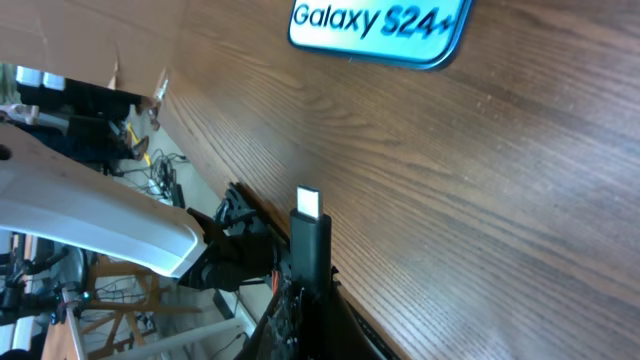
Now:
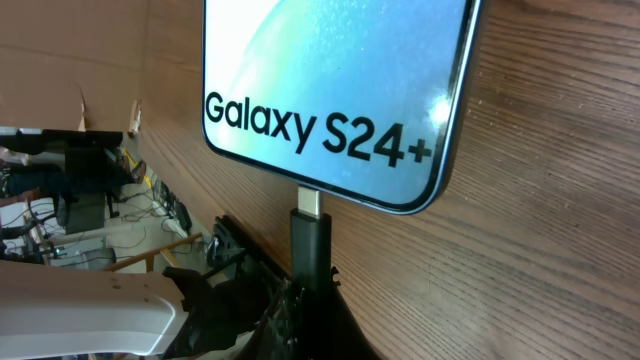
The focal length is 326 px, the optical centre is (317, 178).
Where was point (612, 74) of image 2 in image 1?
[600, 83]
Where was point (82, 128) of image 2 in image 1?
[112, 86]
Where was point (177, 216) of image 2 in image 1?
[171, 197]
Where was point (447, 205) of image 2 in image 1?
[449, 184]
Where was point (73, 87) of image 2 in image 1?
[111, 46]
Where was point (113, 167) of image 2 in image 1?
[115, 140]
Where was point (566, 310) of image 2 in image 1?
[538, 277]
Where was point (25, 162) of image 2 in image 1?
[29, 121]
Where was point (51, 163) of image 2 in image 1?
[54, 127]
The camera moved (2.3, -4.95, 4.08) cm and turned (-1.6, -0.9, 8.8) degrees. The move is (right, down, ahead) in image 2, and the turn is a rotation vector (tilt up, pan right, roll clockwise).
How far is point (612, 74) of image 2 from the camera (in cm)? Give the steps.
Match in image 1: (600, 83)
Lens distortion: small
Without the rotation = (600, 83) rotated by (1.6, 0.9, -8.8) degrees = (593, 28)
Disparity in y = 28 - 74 = -46 px
Pixels from centre = 28 - 178 = -150 px
Depth = (focal length · move down - pixels from centre · move ahead) / disparity = (326 · (-4.95) - (-150) · 4.08) / (-46) = (-1613.7 - (-612)) / (-46) = -1001.7 / (-46) = 21.8 cm
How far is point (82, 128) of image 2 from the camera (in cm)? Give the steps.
Match in image 1: (112, 86)
Lens distortion: small
Without the rotation = (112, 86) rotated by (1.6, 0.9, -8.8) degrees = (105, 109)
Disparity in x = 105 - 82 = 23 px
Pixels from centre = 105 - 317 = -212 px
Depth = (focal length · move right - pixels from centre · move ahead) / disparity = (326 · 2.3 - (-212) · 4.08) / 23 = (749.8 - (-864.96)) / 23 = 1614.76 / 23 = 70.2 cm
